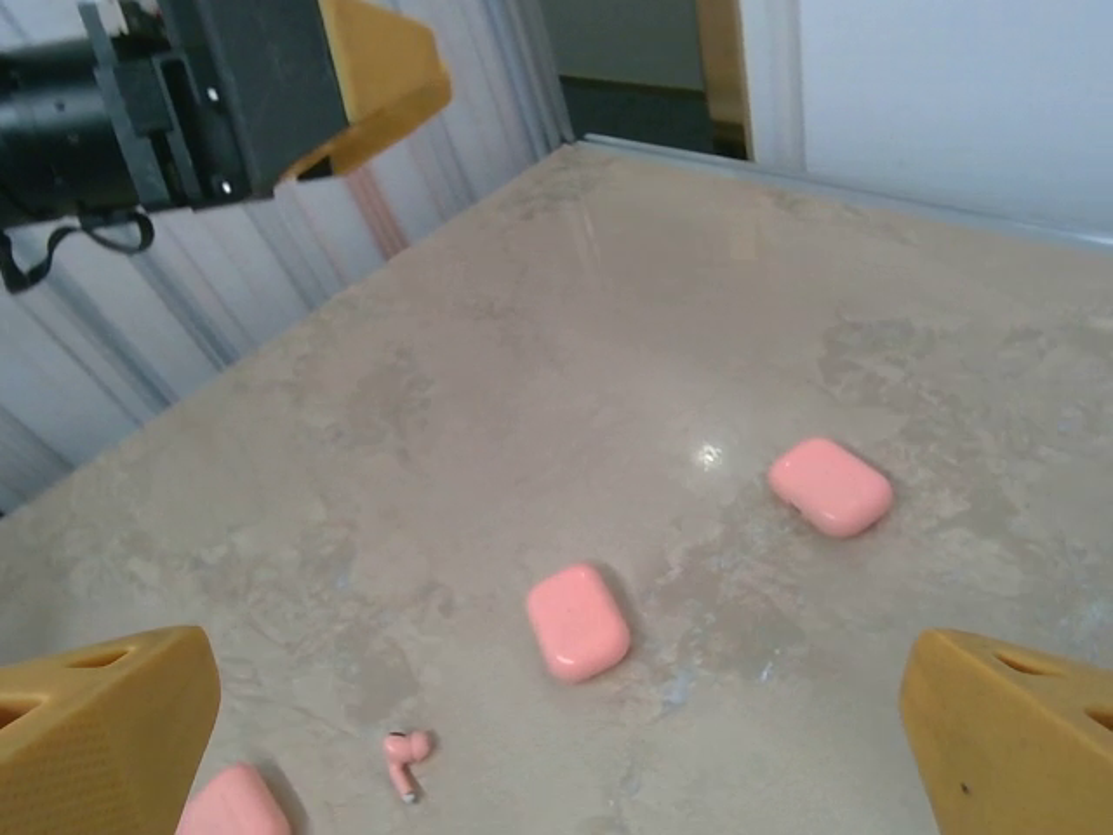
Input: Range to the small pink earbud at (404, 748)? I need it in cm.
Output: approx. 33.1 centimetres
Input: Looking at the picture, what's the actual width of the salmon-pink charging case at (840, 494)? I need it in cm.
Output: approx. 5.8 centimetres
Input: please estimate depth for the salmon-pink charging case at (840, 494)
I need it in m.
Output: approx. 0.350 metres
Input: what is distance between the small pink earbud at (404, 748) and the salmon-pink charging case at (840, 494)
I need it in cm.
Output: approx. 25.4 centimetres
